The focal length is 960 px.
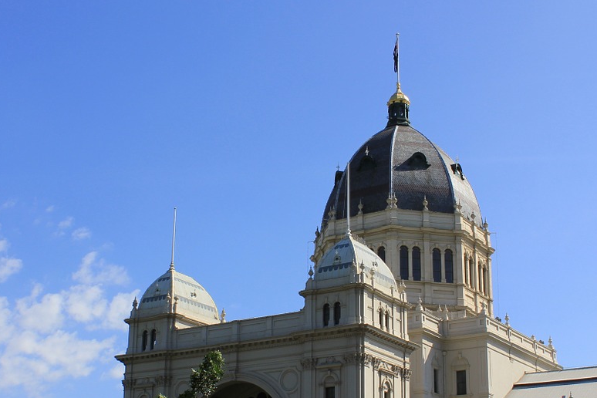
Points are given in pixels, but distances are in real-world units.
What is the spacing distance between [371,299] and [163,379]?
1747 centimetres

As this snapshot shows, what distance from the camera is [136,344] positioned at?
7450 centimetres

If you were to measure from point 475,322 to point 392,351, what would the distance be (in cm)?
947

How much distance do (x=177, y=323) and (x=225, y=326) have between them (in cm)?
489

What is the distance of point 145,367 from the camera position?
240 ft

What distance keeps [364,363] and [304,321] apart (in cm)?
591

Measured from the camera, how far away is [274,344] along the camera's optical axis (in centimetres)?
6746

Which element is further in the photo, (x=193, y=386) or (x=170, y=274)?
(x=170, y=274)

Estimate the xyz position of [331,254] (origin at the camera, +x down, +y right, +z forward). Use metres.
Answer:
(4.02, 2.34, 68.64)

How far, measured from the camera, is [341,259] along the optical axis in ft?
222

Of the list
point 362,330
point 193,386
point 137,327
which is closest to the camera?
point 193,386

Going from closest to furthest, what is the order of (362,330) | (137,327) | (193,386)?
(193,386) < (362,330) < (137,327)

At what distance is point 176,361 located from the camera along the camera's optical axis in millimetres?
72092

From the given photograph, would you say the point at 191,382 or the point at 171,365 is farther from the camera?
the point at 171,365

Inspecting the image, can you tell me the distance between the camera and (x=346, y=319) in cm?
6466

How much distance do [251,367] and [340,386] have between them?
7.75m

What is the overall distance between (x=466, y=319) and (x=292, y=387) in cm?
1628

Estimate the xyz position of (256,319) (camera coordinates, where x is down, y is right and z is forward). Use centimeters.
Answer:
(878, -306, 6938)

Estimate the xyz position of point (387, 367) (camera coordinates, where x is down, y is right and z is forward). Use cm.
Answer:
(1165, 615, 6600)

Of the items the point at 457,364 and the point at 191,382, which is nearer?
the point at 191,382

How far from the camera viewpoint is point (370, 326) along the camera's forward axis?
64.0m

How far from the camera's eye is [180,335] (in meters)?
72.7

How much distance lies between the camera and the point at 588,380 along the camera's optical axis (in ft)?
234
